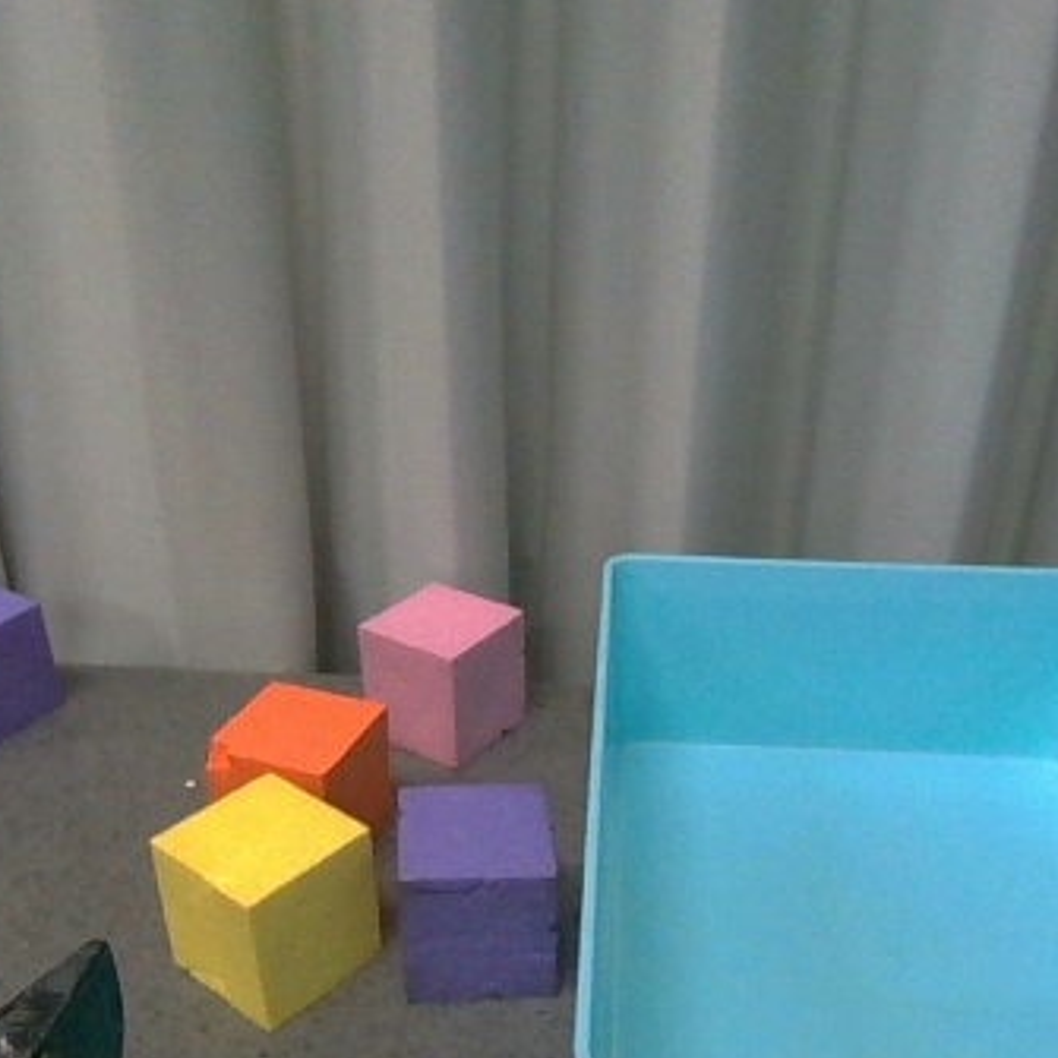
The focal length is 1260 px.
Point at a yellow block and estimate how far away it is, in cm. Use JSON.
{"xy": [266, 876], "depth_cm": 45.0}
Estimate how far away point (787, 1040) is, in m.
0.464
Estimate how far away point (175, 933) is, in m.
0.492
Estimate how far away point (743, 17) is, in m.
0.542
